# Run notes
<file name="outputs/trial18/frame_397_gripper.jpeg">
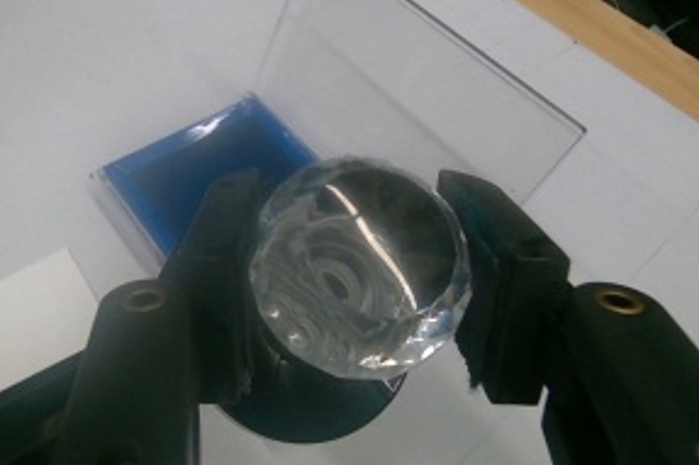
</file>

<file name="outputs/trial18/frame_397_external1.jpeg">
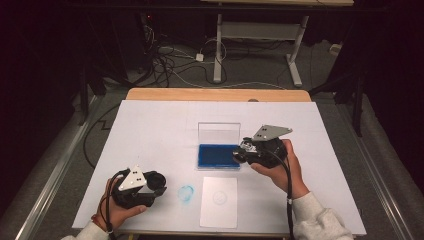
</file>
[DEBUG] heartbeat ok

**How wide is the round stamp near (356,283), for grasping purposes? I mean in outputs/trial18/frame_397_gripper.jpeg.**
3.5 cm

